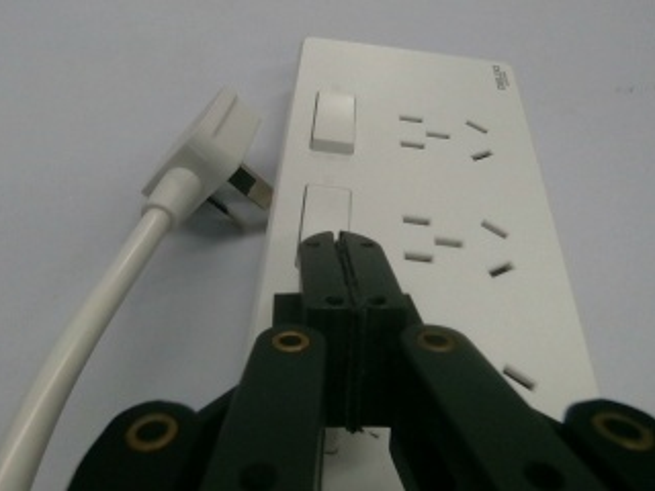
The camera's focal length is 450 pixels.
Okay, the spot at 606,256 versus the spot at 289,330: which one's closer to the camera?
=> the spot at 289,330
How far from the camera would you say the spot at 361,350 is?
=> 0.077 m
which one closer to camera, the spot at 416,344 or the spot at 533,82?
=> the spot at 416,344
